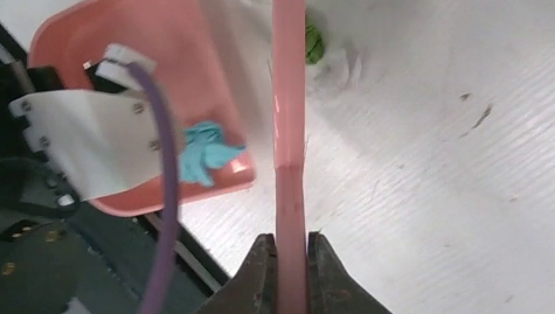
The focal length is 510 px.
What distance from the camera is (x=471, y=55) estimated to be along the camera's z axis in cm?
29.3

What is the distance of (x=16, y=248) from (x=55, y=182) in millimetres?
99

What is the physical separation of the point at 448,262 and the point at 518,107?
114 millimetres

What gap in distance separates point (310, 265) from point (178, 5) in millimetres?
282

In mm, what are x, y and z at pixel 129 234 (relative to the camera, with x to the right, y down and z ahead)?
(-131, 68, 444)

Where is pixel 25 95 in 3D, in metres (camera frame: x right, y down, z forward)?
(-0.130, -0.032, 0.265)

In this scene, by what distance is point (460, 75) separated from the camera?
11.74 inches

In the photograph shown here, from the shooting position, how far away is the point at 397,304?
362 mm

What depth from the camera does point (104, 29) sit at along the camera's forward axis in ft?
1.236

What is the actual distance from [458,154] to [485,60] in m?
0.060

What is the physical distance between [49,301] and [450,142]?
23.8cm

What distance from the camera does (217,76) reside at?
35.9cm

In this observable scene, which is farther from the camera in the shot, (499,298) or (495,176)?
(499,298)

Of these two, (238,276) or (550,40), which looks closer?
(238,276)

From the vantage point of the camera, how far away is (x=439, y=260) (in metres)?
0.339

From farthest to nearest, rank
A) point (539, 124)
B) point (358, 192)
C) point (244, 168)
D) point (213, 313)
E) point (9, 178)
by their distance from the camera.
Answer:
point (244, 168)
point (358, 192)
point (539, 124)
point (9, 178)
point (213, 313)

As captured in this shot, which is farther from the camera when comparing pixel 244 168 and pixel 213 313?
pixel 244 168

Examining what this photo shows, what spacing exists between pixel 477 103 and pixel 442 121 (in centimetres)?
2.3

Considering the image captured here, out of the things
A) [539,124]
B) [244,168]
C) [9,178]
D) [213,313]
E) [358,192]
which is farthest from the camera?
[244,168]

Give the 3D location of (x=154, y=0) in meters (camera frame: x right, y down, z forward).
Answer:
(-0.085, -0.109, 0.357)

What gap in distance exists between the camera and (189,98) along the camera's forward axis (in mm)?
373

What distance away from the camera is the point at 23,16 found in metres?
0.410

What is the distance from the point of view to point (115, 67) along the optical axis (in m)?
0.250
